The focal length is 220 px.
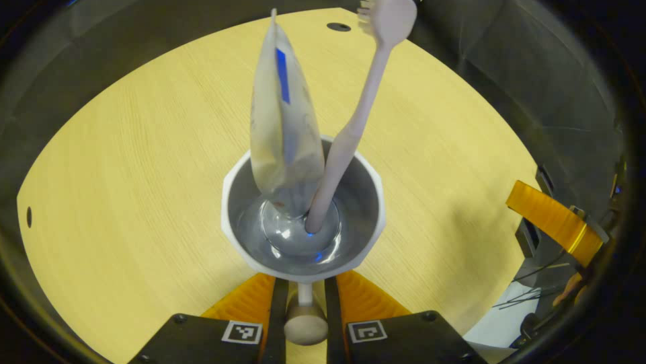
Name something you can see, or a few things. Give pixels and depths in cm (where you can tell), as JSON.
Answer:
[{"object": "upright white faceted cup", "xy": [303, 212]}, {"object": "yellow wooden desktop", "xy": [144, 199], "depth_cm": 18.0}]

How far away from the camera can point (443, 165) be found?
257 mm

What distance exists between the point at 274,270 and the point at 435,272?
21.1cm

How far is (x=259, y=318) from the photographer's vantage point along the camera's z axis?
0.075m

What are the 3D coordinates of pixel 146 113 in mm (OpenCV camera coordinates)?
(-254, -112, 215)

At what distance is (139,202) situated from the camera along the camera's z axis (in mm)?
177

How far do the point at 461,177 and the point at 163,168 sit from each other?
388 mm

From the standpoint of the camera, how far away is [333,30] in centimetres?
33.5

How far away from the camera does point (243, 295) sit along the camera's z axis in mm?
93

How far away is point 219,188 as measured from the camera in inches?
8.00

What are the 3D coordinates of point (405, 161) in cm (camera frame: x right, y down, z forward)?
(10.2, -2.7, 24.8)

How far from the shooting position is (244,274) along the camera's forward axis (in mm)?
180

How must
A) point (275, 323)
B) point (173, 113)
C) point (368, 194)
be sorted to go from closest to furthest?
point (275, 323) → point (368, 194) → point (173, 113)

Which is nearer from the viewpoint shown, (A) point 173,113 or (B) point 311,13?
(A) point 173,113

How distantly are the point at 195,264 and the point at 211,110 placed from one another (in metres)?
0.209

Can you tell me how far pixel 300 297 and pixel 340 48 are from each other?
0.405 m

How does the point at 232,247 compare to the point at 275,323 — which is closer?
the point at 275,323

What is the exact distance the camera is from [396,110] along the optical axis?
275mm
